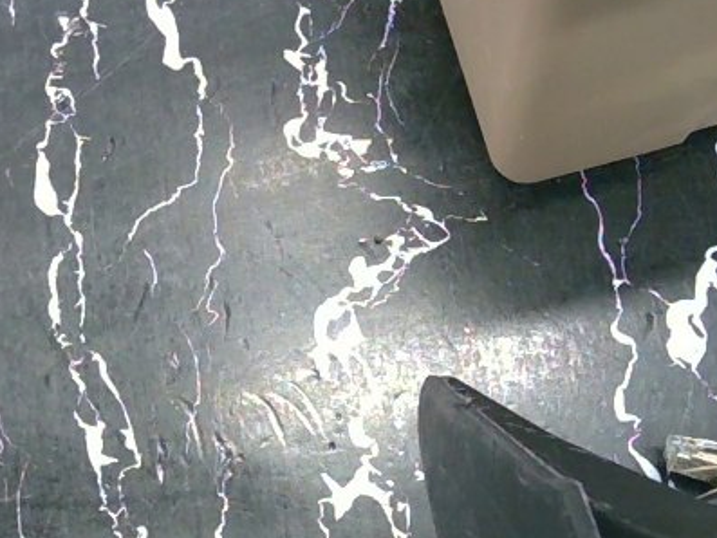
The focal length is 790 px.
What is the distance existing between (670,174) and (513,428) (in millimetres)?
180

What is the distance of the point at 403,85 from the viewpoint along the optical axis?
0.28 m

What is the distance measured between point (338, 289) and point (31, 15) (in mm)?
173

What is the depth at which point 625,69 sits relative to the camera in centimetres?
19.4

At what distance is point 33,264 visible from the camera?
0.28m

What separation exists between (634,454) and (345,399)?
0.09m

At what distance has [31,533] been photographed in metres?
0.25

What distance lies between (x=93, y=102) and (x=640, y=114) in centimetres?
19.1

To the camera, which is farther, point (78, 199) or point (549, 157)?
point (78, 199)

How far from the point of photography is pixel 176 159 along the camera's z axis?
0.935 ft

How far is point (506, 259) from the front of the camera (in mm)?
266

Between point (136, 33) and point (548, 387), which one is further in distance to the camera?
point (136, 33)

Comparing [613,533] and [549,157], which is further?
[549,157]

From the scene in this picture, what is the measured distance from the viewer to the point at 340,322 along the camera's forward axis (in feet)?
0.87

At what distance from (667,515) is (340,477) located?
179mm

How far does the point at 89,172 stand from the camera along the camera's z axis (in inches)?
11.30

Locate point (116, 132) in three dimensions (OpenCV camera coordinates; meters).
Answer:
(-0.092, -0.052, 0.290)

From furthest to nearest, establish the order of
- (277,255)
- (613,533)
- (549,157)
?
(277,255), (549,157), (613,533)

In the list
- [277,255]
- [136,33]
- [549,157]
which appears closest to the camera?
[549,157]

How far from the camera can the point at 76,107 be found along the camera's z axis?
29.5 cm

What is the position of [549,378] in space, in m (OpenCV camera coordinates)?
(0.058, 0.034, 0.255)

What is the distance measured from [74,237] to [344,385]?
0.11 m

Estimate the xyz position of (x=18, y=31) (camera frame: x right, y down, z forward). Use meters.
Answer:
(-0.139, -0.098, 0.306)
